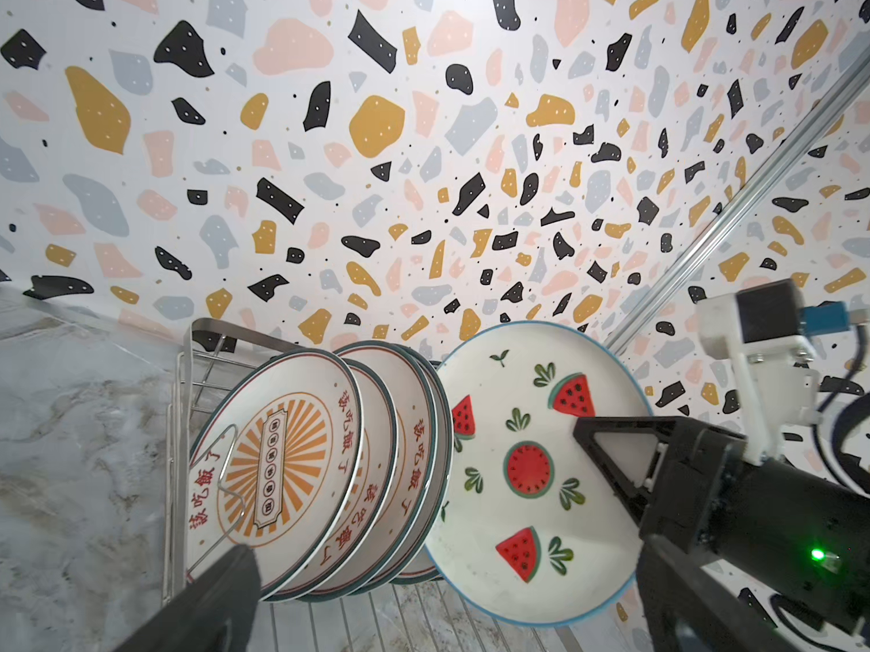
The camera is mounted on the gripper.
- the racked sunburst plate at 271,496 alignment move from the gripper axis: Left 12.8 cm; down 13.4 cm.
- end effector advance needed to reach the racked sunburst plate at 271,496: 15.0 cm.
